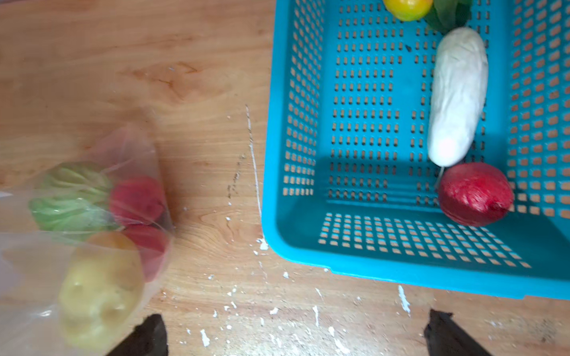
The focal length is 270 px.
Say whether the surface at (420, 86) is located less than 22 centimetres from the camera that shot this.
no
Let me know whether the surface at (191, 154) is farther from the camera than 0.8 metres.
no
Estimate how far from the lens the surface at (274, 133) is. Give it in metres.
0.237
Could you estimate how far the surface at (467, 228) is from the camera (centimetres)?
26.7
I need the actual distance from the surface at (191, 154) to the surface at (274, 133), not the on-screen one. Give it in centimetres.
18.3
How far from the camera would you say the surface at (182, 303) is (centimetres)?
37.2
